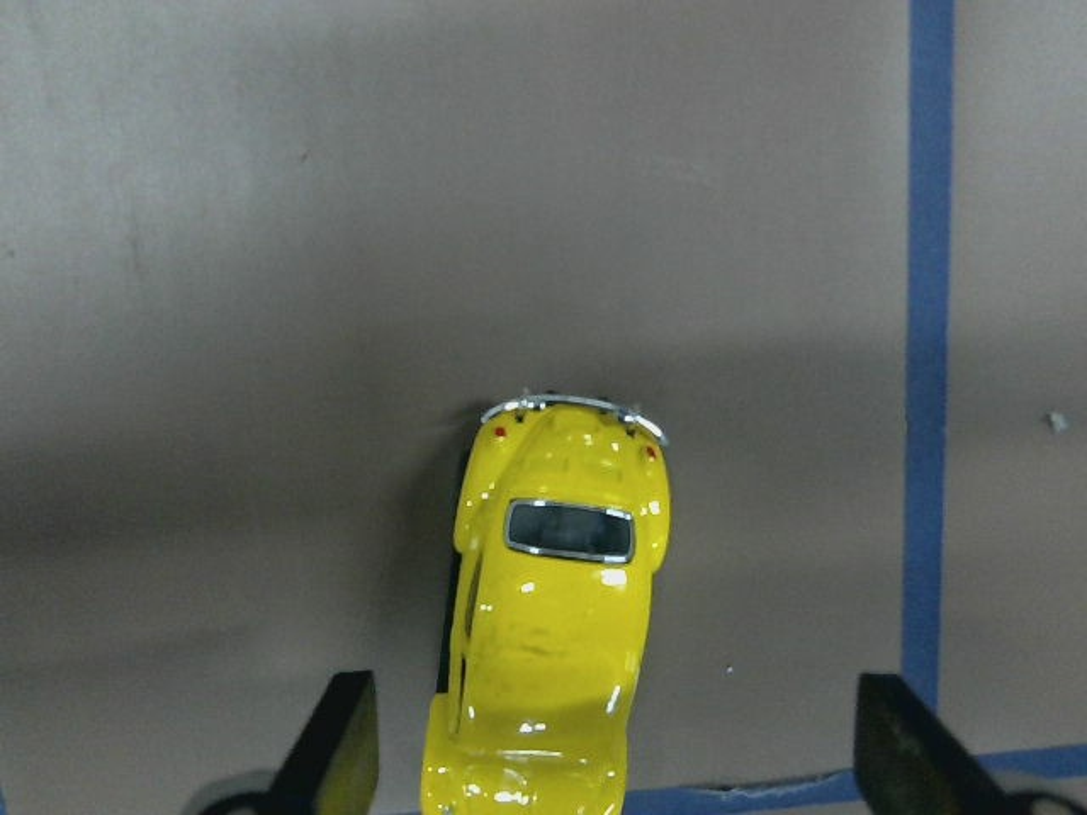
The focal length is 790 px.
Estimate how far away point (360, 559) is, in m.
0.187
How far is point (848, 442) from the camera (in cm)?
18.6
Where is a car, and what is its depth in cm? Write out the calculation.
Pixel: (564, 508)
Edge pixels: (454, 598), (648, 624)
Size in pixels = sqrt((648 - 454)^2 + (624 - 598)^2) = 196 px
Real size: about 3.9 cm
Depth = focal length * real size / size in pixels = 790 * 3.9 / 196 = 15.7 cm
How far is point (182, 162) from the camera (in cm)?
16.7
